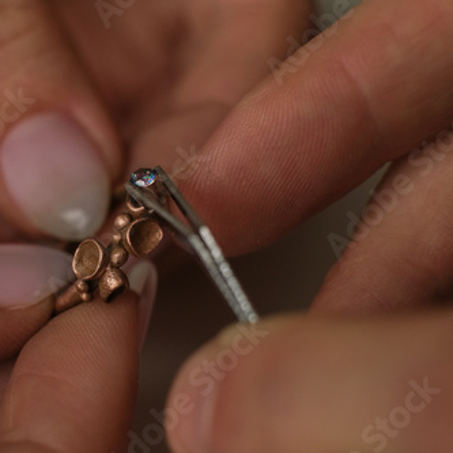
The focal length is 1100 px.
Input: i need the depth for the metal tweezers
I need it in mm. Roughly is fine.
Output: 127 mm
